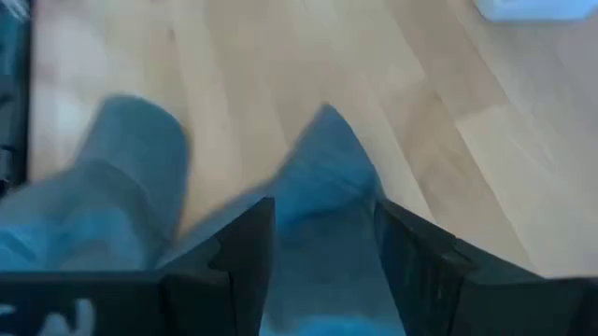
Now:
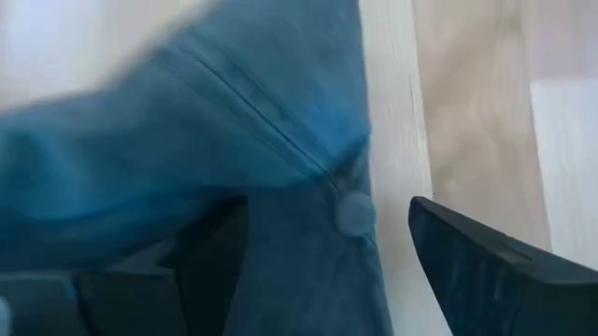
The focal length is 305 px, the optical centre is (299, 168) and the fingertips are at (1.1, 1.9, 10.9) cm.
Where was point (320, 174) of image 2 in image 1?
[360, 200]
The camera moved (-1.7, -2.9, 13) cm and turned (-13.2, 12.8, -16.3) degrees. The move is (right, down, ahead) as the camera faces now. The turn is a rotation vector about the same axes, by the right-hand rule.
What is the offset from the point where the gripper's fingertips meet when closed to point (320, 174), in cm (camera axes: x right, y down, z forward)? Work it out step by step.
In image 1: (360, 200)
Lens distortion: small
With the camera's turn undone = (360, 200) rotated by (13.2, -12.8, 16.3) degrees = (290, 136)
Parallax in y = 136 - 174 = -38 px
Pixels from centre = 136 - 168 = -32 px
Depth = (focal length · move down - pixels from centre · move ahead) / parallax = (305 · (-2.9) - (-32) · 13) / (-38) = (-884.5 - (-416)) / (-38) = -468.5 / (-38) = 12.3 cm
Right of the camera = (x - centre x) · depth / focal length = (320 - 299) · 12.3 / 305 = 0.8 cm
Down from the camera = (y - centre y) · depth / focal length = (174 - 168) · 12.3 / 305 = 0.2 cm
Offset = (right, down, depth) - fingertips = (0.8, 0.2, 12.3) - (1.1, 1.9, 10.9) = (-0.3, -1.7, 1.4) cm
Would the fingertips close on that exact spot? no
